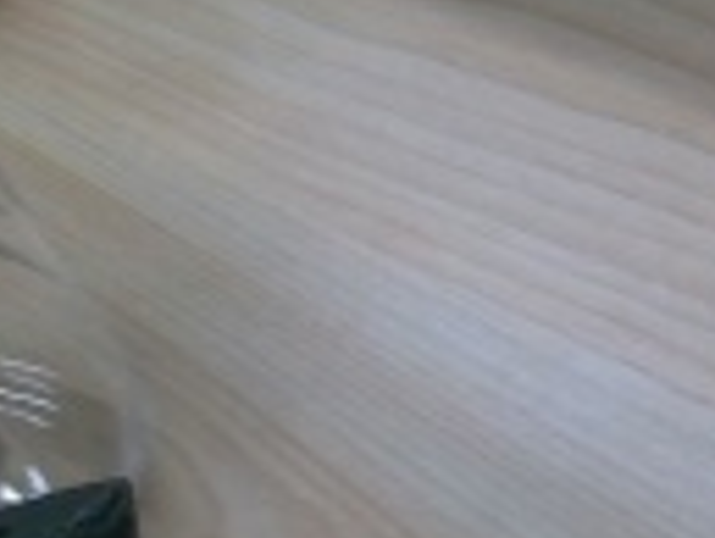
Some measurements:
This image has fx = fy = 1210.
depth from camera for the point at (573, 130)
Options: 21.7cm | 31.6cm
21.7cm
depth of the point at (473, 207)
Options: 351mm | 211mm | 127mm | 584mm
211mm
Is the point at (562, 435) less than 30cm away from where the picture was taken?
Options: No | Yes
Yes
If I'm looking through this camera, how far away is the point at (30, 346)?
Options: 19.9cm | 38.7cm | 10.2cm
19.9cm
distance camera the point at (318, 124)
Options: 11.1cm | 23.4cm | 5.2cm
23.4cm
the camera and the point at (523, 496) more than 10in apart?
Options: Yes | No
No
